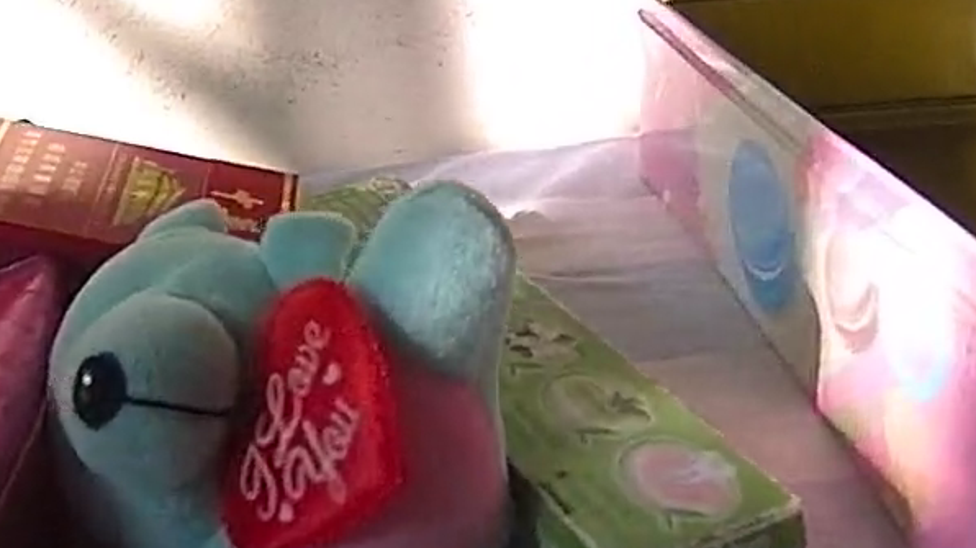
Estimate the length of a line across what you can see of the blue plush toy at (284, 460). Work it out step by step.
Actual span ≈ 7.8 cm
Edges: (69, 453), (504, 468)
Apparent span = √((504 - 69)² + (468 - 453)²) = 435 px
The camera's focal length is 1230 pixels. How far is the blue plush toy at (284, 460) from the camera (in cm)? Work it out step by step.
Depth = focal length · actual span / apparent span = 1230 · 7.8 / 435 = 22.1 cm
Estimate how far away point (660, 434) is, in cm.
23.3
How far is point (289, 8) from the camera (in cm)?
44.8
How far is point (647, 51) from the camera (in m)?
0.403
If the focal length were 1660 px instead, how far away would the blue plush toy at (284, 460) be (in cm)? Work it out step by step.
Depth = focal length · actual span / apparent span = 1660 · 7.8 / 435 = 29.8 cm
